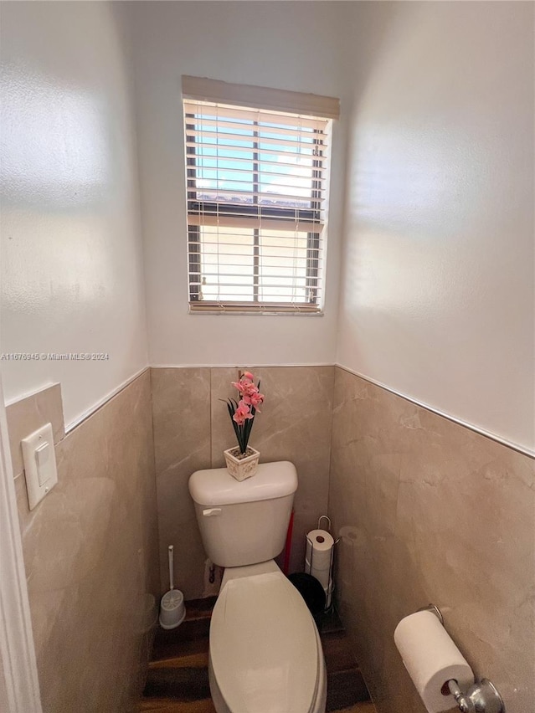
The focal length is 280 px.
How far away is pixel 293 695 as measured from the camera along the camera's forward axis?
767mm

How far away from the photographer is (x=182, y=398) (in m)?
1.24

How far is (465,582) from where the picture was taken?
658 millimetres

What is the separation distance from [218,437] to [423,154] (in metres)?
1.26

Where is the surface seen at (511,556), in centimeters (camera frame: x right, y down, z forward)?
(49, 40, 56)

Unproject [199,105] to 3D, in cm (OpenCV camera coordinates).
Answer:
(-27, -98, 110)

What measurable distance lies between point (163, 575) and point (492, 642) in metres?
1.34

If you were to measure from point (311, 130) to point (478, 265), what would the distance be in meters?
1.03

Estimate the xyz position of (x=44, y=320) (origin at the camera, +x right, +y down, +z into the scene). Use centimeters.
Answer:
(-42, -7, 53)

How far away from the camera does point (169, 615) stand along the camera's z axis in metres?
1.29

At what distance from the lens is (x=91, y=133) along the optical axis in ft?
2.33

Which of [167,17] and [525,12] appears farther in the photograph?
[167,17]

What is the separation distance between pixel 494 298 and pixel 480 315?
0.15ft

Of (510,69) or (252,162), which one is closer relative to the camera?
(510,69)

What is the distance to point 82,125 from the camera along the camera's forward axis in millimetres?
662

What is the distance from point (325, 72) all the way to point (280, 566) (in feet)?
7.45

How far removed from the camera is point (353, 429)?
1.18 meters

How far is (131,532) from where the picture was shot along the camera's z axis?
963 mm

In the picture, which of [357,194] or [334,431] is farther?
[334,431]

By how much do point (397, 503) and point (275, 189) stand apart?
1.30 metres

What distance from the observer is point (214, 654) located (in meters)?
0.87
